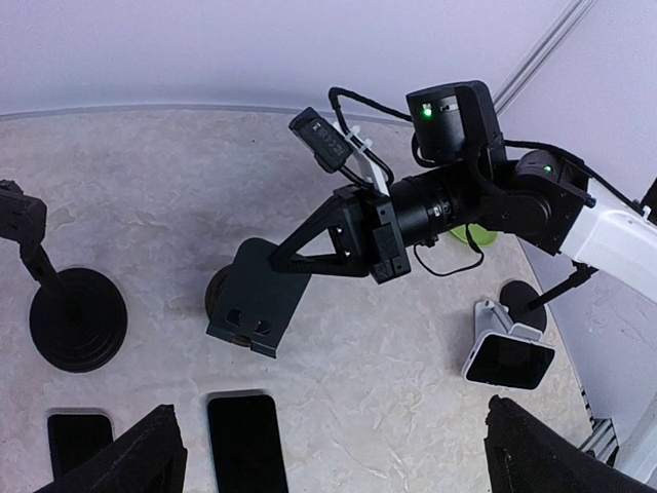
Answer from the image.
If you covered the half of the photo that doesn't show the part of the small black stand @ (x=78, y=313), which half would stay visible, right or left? left
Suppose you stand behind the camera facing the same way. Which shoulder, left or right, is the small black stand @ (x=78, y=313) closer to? left
